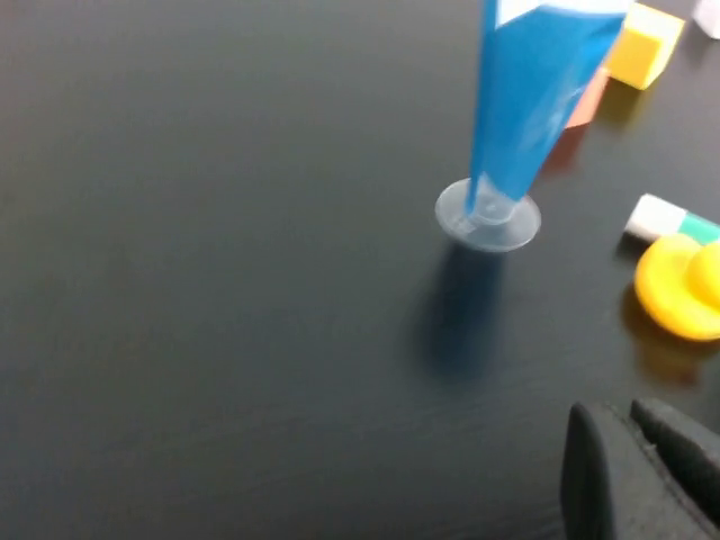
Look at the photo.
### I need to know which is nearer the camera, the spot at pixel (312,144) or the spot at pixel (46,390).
the spot at pixel (46,390)

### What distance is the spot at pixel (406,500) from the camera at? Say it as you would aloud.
twenty-five centimetres

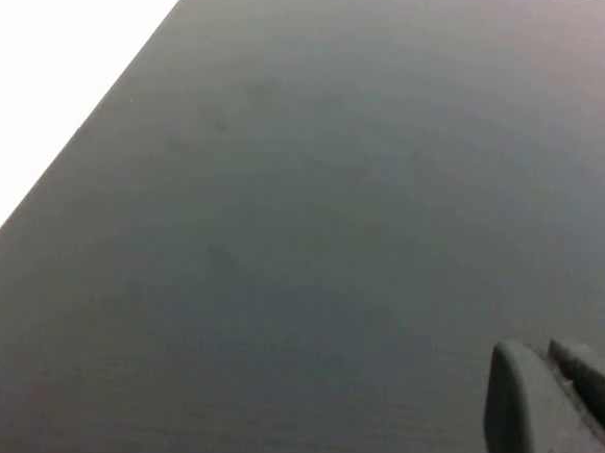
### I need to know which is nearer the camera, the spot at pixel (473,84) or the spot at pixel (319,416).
the spot at pixel (319,416)

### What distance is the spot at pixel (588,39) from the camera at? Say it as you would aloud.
forty-six centimetres

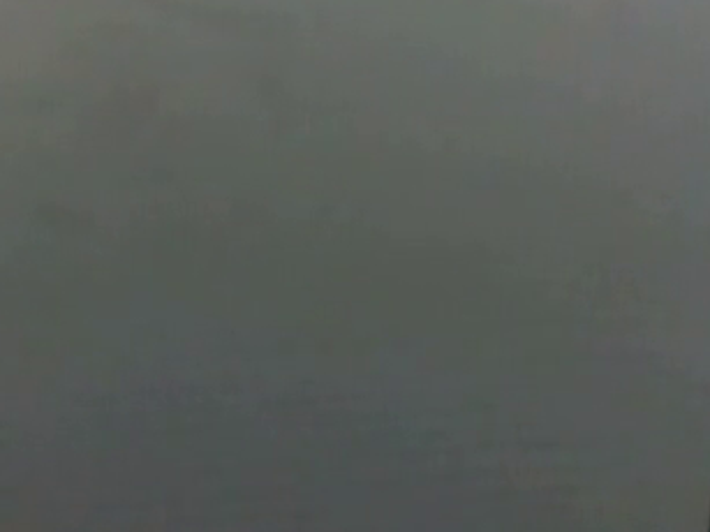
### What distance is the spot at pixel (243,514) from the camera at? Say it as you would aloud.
twenty-one centimetres

